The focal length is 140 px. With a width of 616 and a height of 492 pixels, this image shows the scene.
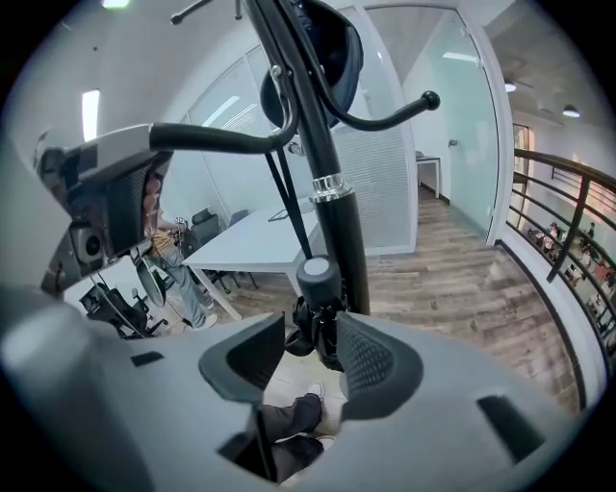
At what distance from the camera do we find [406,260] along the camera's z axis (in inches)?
49.88

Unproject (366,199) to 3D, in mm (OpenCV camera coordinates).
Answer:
(522, -393, 1255)

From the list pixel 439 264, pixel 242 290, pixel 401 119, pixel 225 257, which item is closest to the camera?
pixel 401 119

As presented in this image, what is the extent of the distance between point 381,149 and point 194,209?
2769 mm

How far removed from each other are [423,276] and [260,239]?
1342 mm

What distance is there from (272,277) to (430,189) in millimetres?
3442

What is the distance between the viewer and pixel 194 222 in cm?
182.5

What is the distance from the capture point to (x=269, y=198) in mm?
1557

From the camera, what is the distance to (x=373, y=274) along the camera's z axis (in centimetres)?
127.7

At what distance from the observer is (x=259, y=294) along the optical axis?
4.876 ft

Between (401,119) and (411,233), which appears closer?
(401,119)

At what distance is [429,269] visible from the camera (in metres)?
1.083

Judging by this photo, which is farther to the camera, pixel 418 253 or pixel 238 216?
pixel 238 216

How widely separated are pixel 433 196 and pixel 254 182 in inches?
125.38

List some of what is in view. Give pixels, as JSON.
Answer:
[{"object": "coat rack", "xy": [345, 240]}, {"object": "umbrella", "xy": [316, 289]}, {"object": "strap", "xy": [286, 206]}]

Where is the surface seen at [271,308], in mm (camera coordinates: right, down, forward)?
(-361, 644, 1283)

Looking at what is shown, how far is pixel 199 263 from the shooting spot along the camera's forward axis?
30.93 inches

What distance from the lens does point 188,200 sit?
199.5 centimetres
